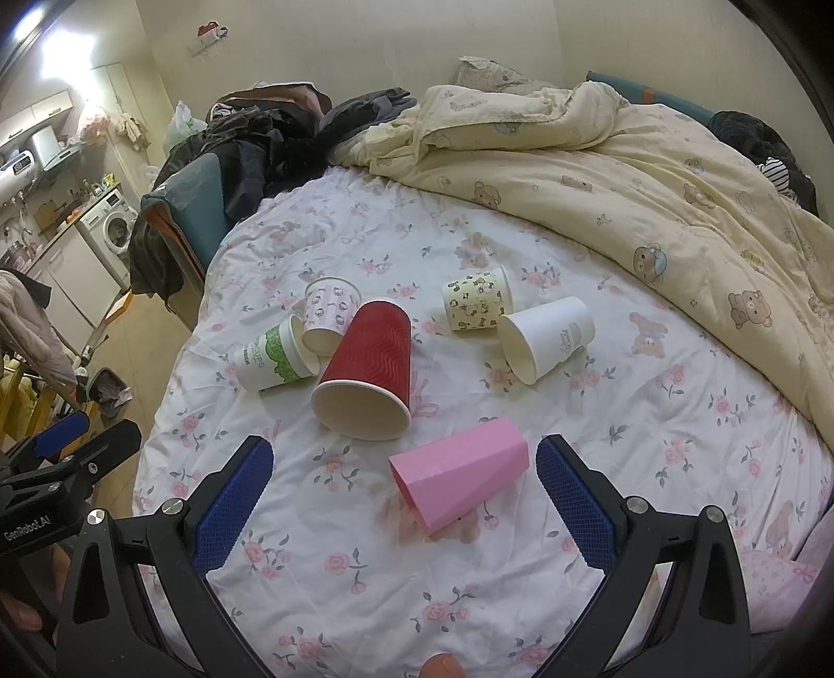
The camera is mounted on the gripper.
Question: If you start at the faceted pink plastic cup located at (459, 483) and move toward the ribbed red paper cup located at (365, 365) in the picture, do you go down or up?
Answer: Up.

Question: Hey, can you tell me if the ribbed red paper cup located at (365, 365) is narrower than 0.11 m? Yes or no?
Answer: Yes.

